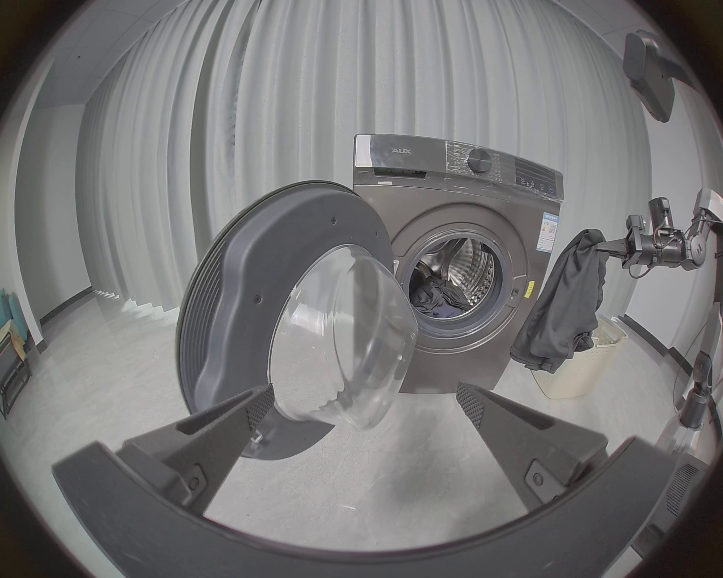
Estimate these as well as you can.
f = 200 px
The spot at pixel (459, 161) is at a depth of 374 millimeters.
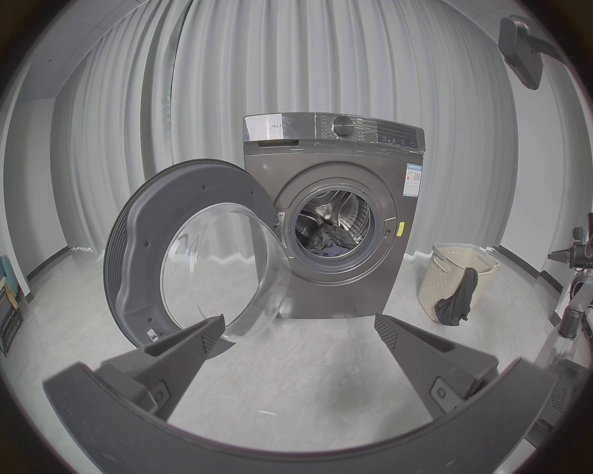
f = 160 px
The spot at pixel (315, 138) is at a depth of 409 millimeters.
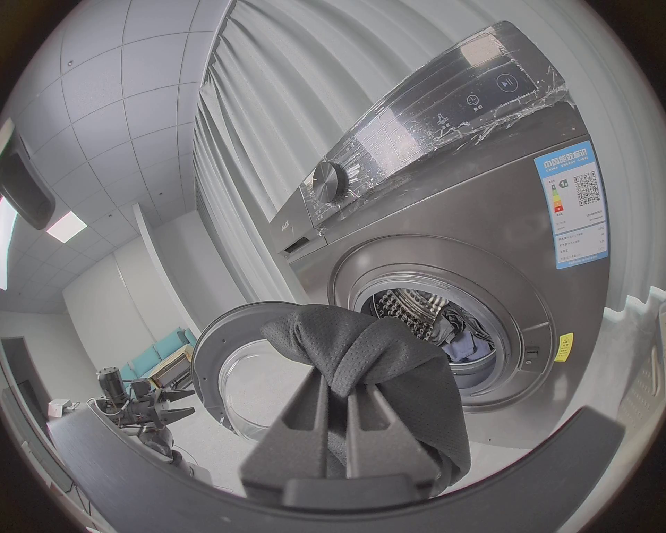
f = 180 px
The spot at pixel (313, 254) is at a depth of 383 millimeters.
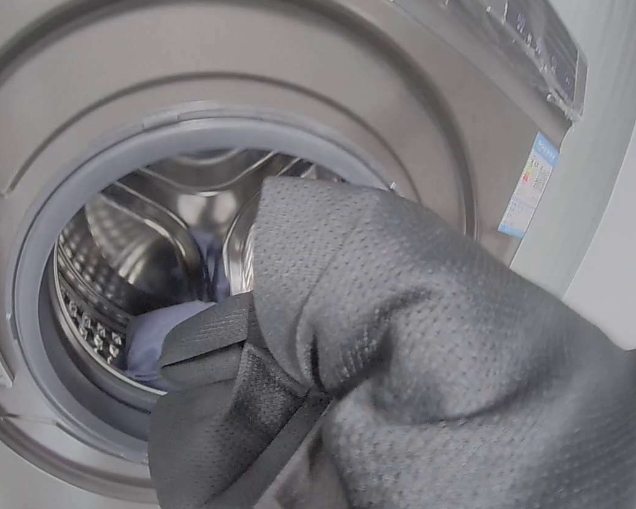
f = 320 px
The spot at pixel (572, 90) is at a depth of 245 millimeters.
